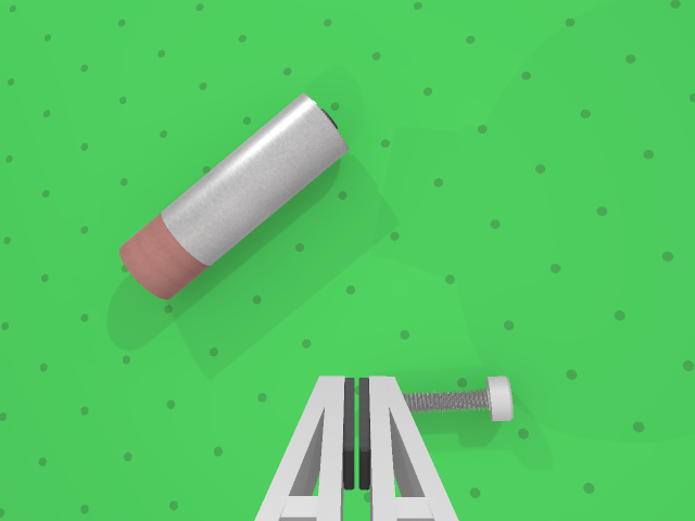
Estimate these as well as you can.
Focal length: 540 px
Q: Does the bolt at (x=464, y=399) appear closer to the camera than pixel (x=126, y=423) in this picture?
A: Yep.
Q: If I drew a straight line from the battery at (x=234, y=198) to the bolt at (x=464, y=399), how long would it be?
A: The straight-line distance between the battery at (x=234, y=198) and the bolt at (x=464, y=399) is 8.2 cm.
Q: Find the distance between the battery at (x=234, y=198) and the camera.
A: Measured from the camera, the battery at (x=234, y=198) is 15.0 cm away.
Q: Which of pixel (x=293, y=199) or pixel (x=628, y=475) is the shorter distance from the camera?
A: Of the two, pixel (x=293, y=199) and pixel (x=628, y=475), the one nearest the camera is pixel (x=628, y=475).
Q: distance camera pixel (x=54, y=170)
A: Pixel (x=54, y=170) has a depth from the camera of 18.5 cm.
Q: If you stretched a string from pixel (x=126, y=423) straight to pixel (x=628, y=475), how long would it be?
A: Measured point to point, pixel (x=126, y=423) and pixel (x=628, y=475) are 14.3 cm apart.
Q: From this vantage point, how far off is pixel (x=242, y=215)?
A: Pixel (x=242, y=215) lies at roughly 15.3 cm from the camera.
